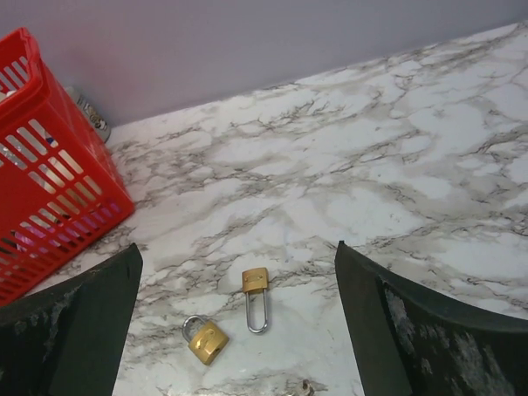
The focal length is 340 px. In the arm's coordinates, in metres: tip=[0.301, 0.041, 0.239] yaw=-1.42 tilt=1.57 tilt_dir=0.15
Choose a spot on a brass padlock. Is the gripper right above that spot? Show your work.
Brass padlock: at (209, 341)
Where the gripper would land: (333, 380)
Error right in the image ≈ -0.123 m
Error up in the image ≈ 0.047 m
Image right, in the arm's axes = (cos(yaw), sin(yaw)) = (cos(-1.42), sin(-1.42)) = (0.150, -0.989)
Image up, in the arm's axes = (-sin(yaw), cos(yaw)) = (0.989, 0.150)
Move = error right × image right + error up × image up = -0.123 × (0.150, -0.989) + 0.047 × (0.989, 0.150) = (0.028, 0.129) m
Target = tip + move = (0.301, 0.041) + (0.028, 0.129) = (0.329, 0.170) m
Distance to move = √(0.028² + 0.129²) = 0.132 m
Lined up (within 0.02 m)? 0.132 ≥ 0.02, so no
